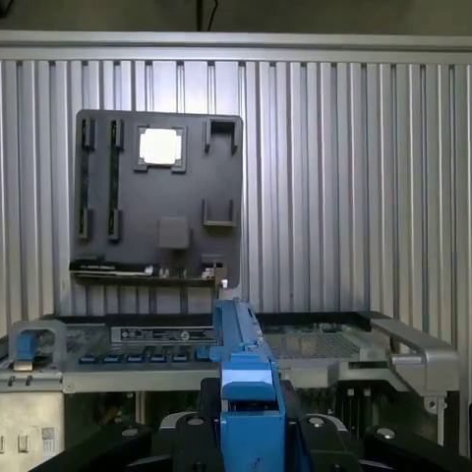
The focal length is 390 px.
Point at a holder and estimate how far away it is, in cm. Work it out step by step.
Position in the image: (188, 188)
Endpoints: (76, 193), (241, 201)
Apparent size = sqrt((241 - 76)^2 + (201 - 193)^2) = 165 px
True size: about 19.8 cm
Distance from the camera = focal length * true size / apparent size = 390 * 19.8 / 165 = 46.8 cm
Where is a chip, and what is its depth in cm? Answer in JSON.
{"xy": [159, 147], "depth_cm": 46.4}
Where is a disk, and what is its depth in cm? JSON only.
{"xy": [241, 365], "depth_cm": 12.6}
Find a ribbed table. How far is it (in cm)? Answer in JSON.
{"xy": [374, 197], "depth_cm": 50.0}
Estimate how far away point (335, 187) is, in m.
0.499
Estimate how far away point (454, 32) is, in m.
1.366
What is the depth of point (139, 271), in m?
0.406
